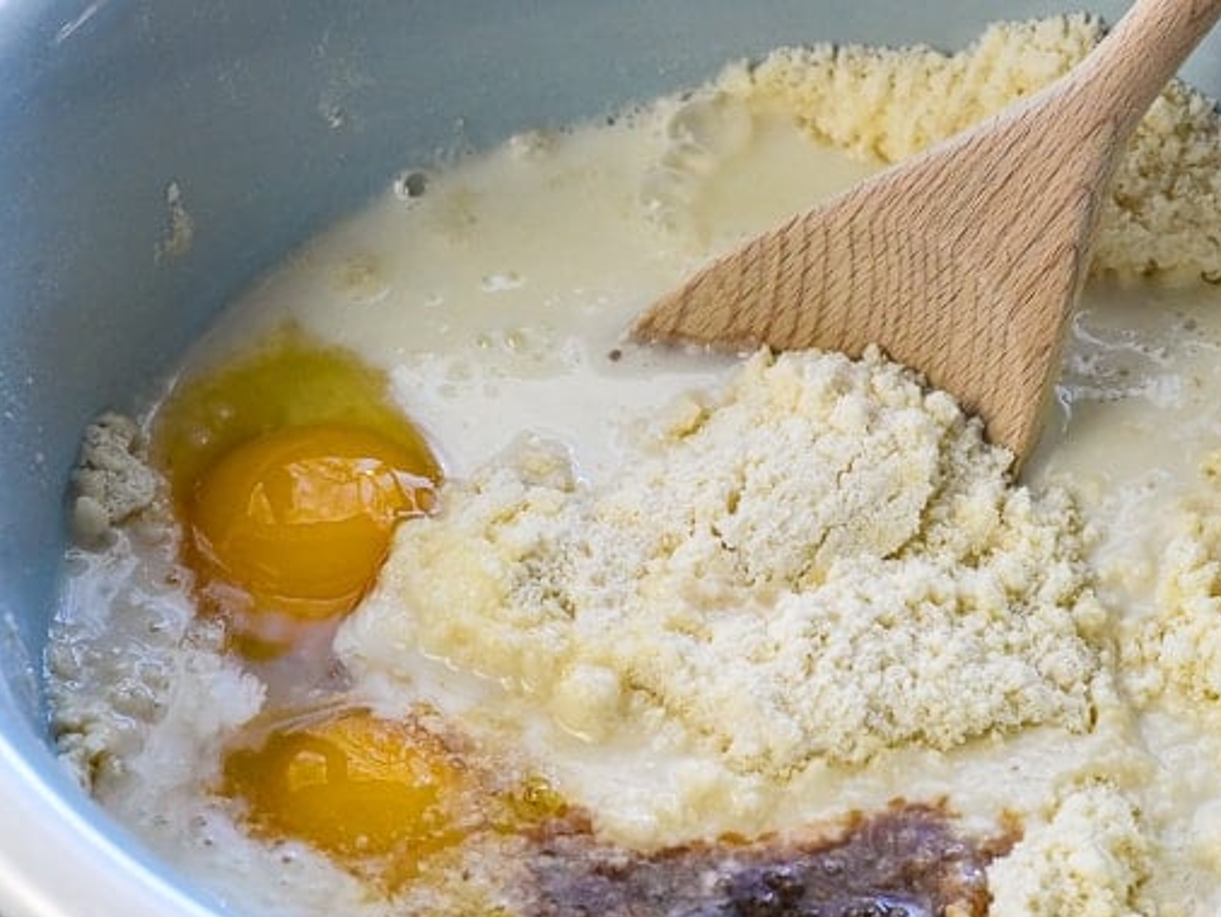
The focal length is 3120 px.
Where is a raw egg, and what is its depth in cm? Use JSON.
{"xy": [290, 483], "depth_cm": 48.1}
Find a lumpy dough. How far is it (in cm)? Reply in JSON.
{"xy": [857, 585], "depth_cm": 46.2}
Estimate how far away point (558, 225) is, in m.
0.52
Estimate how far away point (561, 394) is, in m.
0.50
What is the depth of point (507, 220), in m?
0.52
